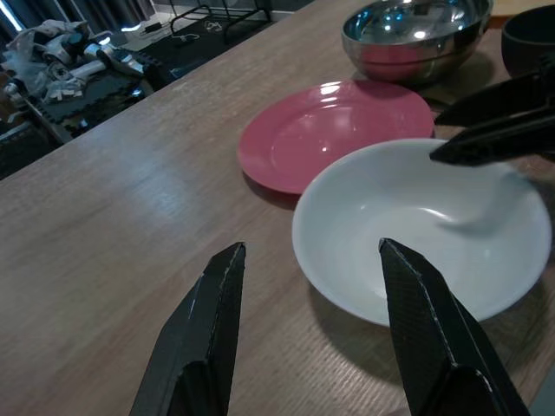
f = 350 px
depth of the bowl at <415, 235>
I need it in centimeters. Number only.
26.4
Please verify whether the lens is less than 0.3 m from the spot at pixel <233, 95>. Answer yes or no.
No
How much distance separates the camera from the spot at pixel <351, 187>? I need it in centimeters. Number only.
28.1
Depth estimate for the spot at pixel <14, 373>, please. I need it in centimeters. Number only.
28.1
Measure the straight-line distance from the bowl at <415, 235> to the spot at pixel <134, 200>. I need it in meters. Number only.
0.303
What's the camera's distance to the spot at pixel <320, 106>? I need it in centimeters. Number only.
43.1
